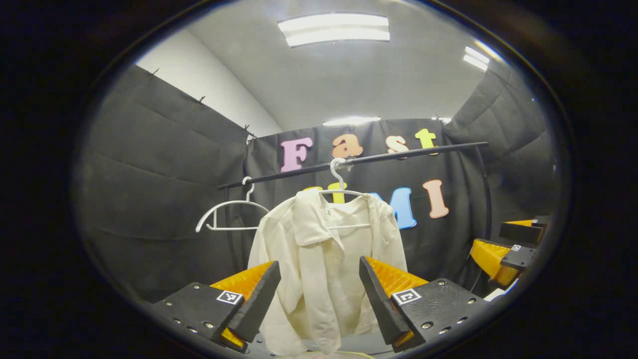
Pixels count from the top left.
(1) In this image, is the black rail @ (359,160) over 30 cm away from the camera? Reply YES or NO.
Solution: YES
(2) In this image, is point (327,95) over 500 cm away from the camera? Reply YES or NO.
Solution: NO
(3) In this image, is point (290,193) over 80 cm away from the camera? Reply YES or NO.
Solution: YES
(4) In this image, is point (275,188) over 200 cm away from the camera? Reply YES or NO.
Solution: NO
